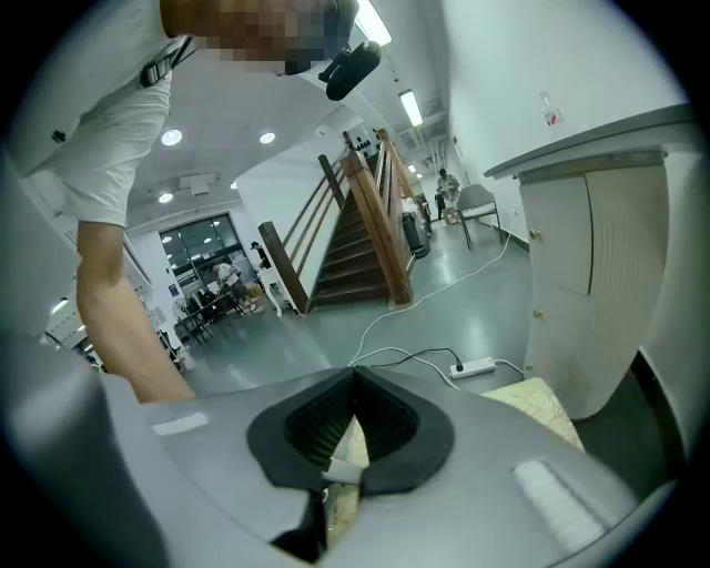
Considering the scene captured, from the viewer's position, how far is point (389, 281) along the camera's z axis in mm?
1455

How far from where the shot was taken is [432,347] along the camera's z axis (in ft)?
2.854

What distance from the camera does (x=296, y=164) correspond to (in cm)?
277.1

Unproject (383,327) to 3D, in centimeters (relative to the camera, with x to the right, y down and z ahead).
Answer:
(23.7, 34.6, 126.5)

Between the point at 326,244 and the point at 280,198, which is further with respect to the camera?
the point at 326,244

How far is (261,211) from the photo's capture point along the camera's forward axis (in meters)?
2.050

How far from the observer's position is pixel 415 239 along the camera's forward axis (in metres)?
2.532

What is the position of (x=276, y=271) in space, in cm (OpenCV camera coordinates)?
(-99.6, -15.0, 214.3)

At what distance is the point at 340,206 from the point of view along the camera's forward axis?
3.499 m

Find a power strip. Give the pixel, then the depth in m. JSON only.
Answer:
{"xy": [472, 367], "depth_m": 0.605}

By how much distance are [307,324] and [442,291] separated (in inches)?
58.61

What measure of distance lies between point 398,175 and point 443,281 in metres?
2.334

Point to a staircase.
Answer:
[366,239]

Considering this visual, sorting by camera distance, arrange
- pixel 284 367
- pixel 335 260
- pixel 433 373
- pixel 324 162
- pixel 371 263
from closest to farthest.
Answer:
pixel 433 373 → pixel 284 367 → pixel 371 263 → pixel 335 260 → pixel 324 162

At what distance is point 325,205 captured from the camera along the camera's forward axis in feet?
10.346

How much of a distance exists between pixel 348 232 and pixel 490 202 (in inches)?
82.43

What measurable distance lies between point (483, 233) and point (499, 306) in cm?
228.0

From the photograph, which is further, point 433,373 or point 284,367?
point 284,367

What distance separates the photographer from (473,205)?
1707 mm
